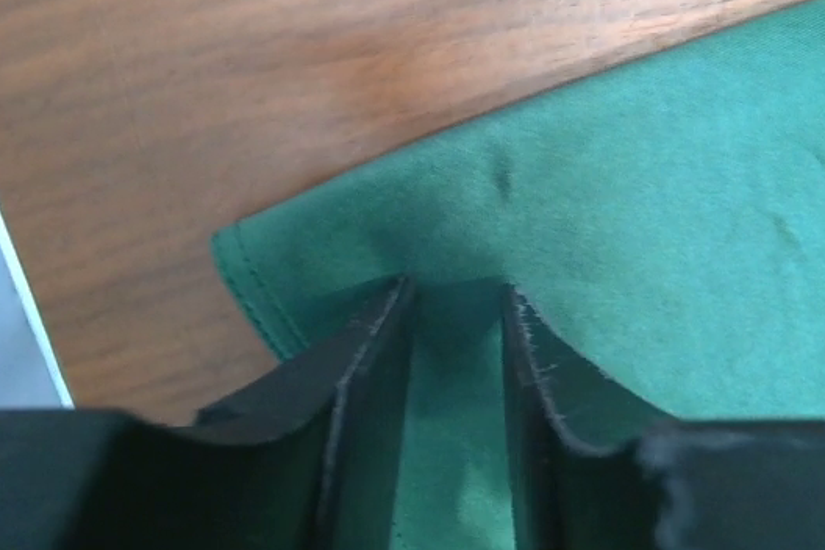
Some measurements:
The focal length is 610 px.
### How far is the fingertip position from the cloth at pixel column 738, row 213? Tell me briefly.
My estimate: 77 mm.

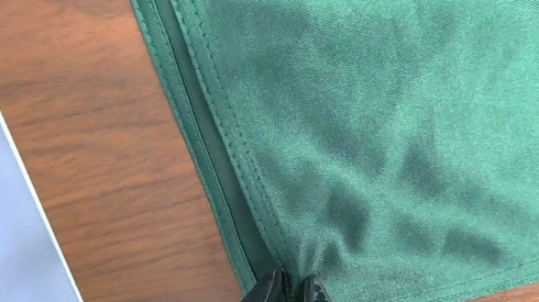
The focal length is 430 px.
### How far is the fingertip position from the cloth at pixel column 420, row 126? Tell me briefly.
My estimate: 69 mm.

